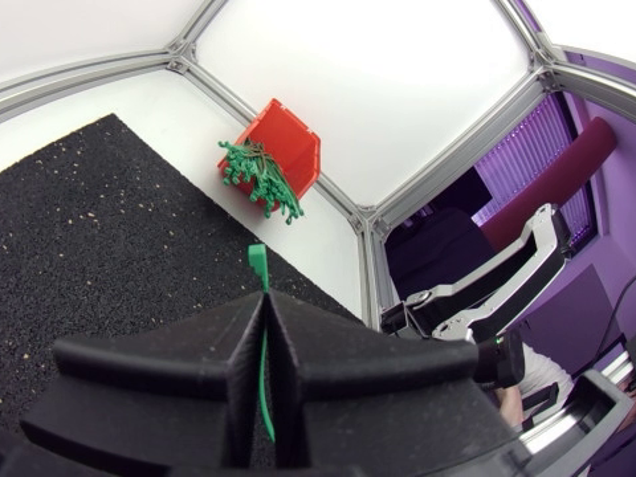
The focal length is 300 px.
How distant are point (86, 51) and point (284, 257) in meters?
0.510

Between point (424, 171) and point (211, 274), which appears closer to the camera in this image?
point (211, 274)

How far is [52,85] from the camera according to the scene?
0.819 feet

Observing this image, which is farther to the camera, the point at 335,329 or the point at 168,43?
the point at 168,43

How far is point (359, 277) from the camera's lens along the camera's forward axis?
69.9 centimetres

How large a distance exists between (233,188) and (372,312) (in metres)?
0.360

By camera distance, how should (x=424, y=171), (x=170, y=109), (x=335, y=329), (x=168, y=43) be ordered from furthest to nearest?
(x=424, y=171)
(x=168, y=43)
(x=170, y=109)
(x=335, y=329)

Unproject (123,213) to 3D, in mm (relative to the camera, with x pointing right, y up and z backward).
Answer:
(-220, 26, -291)

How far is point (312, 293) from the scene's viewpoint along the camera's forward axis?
0.494 metres

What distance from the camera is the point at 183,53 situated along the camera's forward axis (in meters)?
0.591

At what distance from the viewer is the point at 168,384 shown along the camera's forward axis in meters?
0.036

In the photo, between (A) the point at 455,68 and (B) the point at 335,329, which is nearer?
(B) the point at 335,329

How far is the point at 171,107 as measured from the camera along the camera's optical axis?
50.5 centimetres

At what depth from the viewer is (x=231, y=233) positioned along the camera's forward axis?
423 millimetres

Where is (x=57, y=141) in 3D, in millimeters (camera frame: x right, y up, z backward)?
(-314, 117, -249)

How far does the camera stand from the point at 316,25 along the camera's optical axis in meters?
0.592

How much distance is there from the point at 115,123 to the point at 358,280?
1.908ft

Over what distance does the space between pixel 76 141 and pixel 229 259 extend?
26.6 cm

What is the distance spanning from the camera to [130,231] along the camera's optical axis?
0.944ft

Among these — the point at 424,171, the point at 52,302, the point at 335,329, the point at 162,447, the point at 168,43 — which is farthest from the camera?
the point at 424,171

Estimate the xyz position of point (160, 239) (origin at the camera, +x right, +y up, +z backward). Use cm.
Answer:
(-18.3, -0.3, -31.8)

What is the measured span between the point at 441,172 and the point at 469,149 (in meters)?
0.107

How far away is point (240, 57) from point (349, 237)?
0.546m
